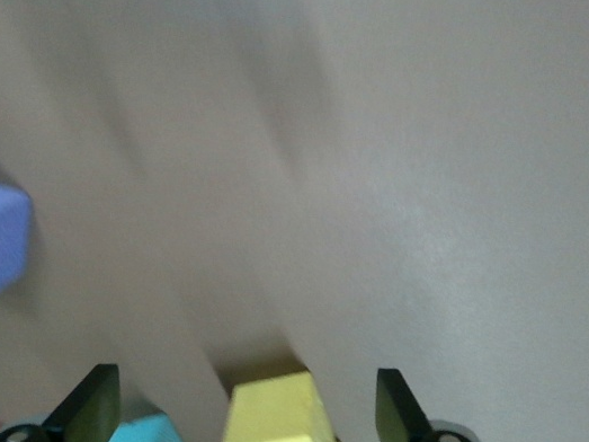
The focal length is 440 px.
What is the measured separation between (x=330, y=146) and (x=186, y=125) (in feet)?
0.29

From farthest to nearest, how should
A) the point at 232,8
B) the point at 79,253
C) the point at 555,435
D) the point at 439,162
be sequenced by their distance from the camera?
1. the point at 555,435
2. the point at 79,253
3. the point at 439,162
4. the point at 232,8

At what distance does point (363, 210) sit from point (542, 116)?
0.11 metres

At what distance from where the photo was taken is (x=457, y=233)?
0.28 m

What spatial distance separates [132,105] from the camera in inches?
10.24

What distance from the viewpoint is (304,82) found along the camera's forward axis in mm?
252

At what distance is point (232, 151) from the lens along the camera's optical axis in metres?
0.27

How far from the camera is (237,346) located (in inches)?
12.35

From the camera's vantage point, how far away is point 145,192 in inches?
10.95

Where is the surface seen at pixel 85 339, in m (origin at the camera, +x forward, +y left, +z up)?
(0.318, 0.157, -0.089)

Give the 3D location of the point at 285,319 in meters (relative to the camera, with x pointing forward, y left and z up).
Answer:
(0.304, 0.007, -0.069)

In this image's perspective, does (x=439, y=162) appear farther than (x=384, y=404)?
Yes

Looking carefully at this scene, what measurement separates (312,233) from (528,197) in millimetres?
133

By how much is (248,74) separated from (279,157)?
0.168 ft

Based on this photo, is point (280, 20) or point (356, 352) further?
point (356, 352)

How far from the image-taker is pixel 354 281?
0.960 ft

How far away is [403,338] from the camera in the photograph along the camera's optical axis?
0.30 m
